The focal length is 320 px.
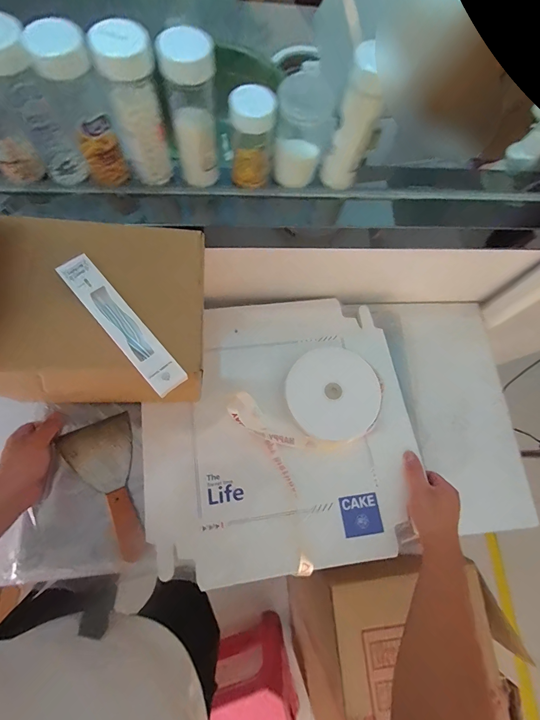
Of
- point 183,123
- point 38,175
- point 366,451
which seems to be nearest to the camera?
point 183,123

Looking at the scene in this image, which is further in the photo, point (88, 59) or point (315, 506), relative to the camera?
point (315, 506)

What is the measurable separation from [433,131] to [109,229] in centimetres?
54.5

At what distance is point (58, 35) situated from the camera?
0.255m

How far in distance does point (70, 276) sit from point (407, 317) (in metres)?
0.541

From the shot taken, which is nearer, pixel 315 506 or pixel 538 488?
pixel 315 506

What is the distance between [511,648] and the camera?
613mm

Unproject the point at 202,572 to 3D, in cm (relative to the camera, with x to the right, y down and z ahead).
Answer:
(-8.8, 27.8, 41.8)

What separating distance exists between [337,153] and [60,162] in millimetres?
306

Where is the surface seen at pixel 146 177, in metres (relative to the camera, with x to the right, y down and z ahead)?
(-0.142, -0.209, 0.368)

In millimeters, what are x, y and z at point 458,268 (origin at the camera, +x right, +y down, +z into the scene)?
(301, -147, 514)

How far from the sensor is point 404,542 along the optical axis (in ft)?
1.449

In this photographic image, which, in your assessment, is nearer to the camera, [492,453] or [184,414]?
[184,414]

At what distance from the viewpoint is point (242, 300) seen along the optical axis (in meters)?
0.539

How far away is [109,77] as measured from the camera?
0.898 ft

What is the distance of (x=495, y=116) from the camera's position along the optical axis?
20.06 inches

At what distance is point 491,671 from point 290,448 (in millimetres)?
598

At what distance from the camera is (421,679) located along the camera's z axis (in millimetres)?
308

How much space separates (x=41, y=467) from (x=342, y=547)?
400 millimetres

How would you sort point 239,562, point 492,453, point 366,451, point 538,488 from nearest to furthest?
point 239,562
point 366,451
point 492,453
point 538,488

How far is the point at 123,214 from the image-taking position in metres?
0.415

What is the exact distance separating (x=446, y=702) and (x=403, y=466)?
0.235 meters

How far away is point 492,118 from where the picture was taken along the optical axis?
1.680 feet
